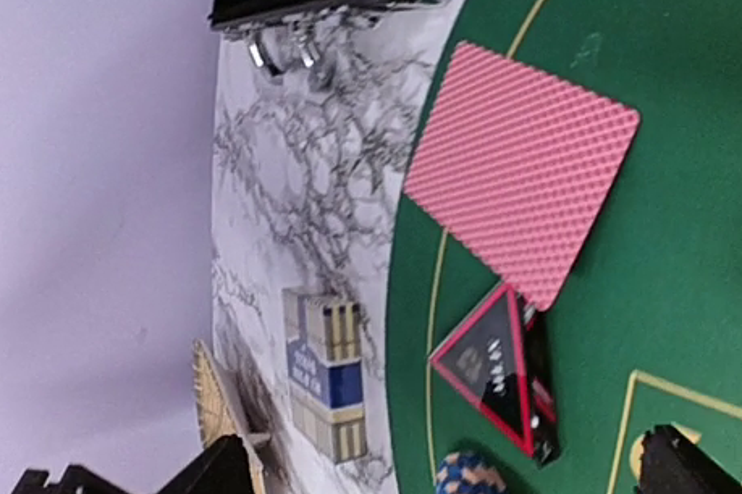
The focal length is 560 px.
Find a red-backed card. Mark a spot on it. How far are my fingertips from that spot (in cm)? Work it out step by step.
Where the fingertips would meet: pixel (448, 466), depth ~ 9.4 cm
Red-backed card: pixel (522, 149), depth ~ 17.5 cm
Ahead = object depth - fingertip depth = 17.5 - 9.4 = 8.1 cm
Right of the fingertips ~ 2.4 cm
Down from the fingertips ~ -6.3 cm
Total distance = sqrt(ahead**2 + right**2 + down**2) = sqrt(8.1**2 + 2.4**2 + (-6.3)**2) = 10.5 cm
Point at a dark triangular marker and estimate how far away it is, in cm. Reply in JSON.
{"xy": [493, 357], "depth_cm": 17.9}
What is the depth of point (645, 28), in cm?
14.1
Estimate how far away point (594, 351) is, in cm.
15.8
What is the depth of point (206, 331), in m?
0.635
